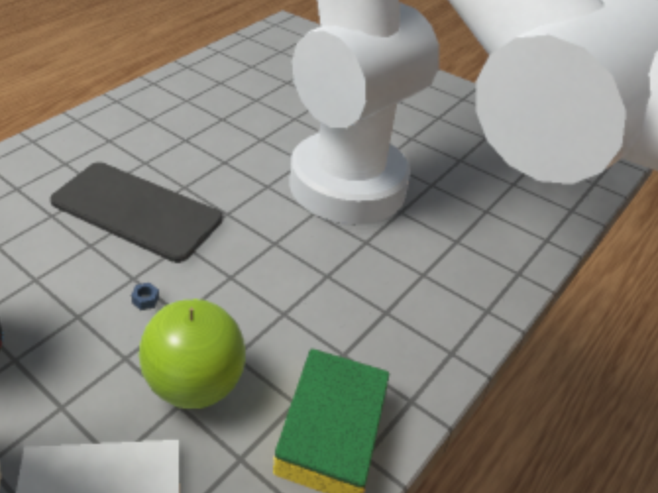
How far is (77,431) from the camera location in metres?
0.461

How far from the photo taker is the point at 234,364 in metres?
0.460

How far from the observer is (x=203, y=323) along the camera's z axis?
1.494 ft

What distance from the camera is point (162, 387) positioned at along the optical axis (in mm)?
450

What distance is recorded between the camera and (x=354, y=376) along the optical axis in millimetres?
492

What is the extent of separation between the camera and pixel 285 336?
0.542 metres

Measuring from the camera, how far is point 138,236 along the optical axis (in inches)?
23.21

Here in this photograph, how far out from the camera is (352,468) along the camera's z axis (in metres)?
0.443

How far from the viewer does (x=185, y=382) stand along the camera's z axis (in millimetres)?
444
